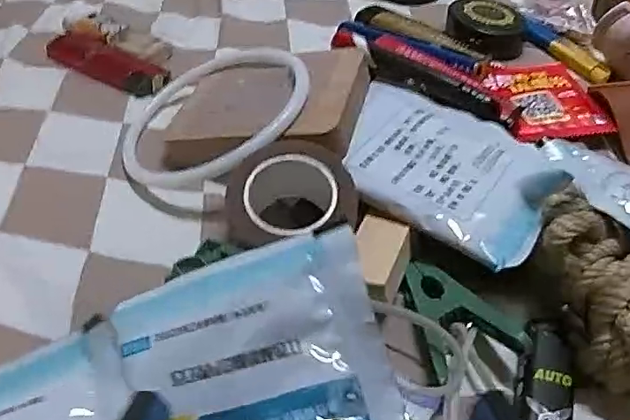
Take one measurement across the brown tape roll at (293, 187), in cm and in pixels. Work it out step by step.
Physical size ≈ 4.1 cm
Edges: (225, 201), (350, 176)
Size in pixels = √((350 − 225)² + (201 − 176)²) = 127 px
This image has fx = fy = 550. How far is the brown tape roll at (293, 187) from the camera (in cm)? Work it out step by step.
Depth = focal length × physical size ÷ size in pixels = 550 × 4.1 ÷ 127 = 17.8 cm
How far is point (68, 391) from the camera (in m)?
0.130
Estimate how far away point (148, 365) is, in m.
0.121
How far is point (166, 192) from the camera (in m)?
0.201
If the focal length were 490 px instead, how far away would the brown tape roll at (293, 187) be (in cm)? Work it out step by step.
Depth = focal length × physical size ÷ size in pixels = 490 × 4.1 ÷ 127 = 15.8 cm
